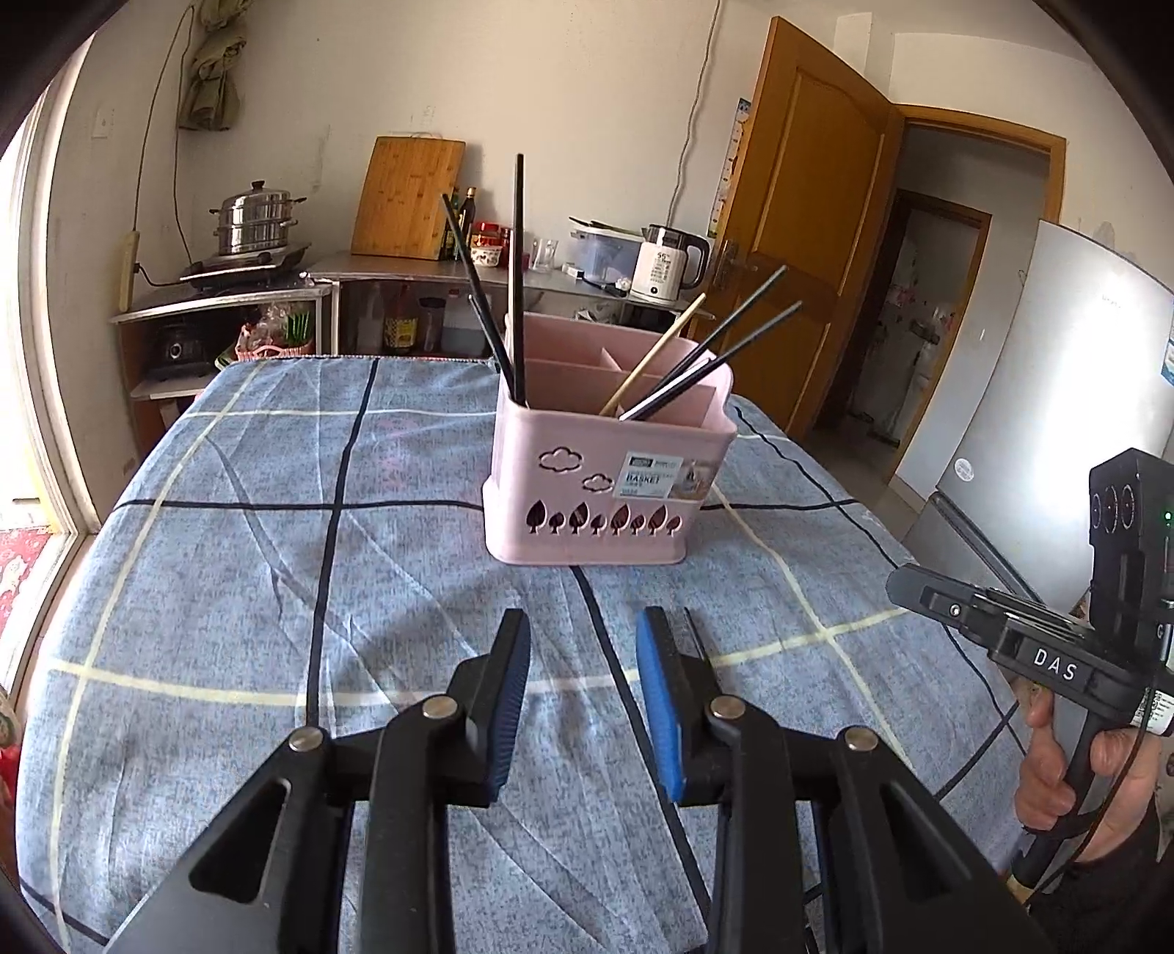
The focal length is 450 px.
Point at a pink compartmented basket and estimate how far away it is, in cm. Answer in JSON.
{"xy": [580, 485], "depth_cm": 27.4}
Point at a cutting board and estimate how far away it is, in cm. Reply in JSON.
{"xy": [413, 170], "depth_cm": 110.2}
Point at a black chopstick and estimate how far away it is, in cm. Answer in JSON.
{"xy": [674, 389], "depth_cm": 23.7}
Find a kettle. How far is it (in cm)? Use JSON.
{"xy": [658, 282], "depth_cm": 120.5}
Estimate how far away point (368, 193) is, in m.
1.101
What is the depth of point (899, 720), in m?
0.232
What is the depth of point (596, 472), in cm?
27.0
